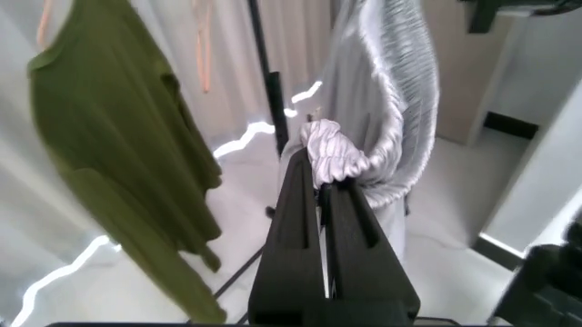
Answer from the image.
true distance the spot at (171, 193) to the spot at (470, 201) ... 1.2 meters
true distance the spot at (495, 165) to the spot at (446, 53) ... 0.6 meters
the spot at (446, 53) or the spot at (171, 193) in front ... the spot at (171, 193)
the spot at (23, 186) ↔ the spot at (471, 261) distance ... 1.6 meters
greater camera distance (the spot at (23, 186), the spot at (470, 201)) ... the spot at (470, 201)
which farther the spot at (495, 165) or the spot at (505, 54) ... the spot at (495, 165)
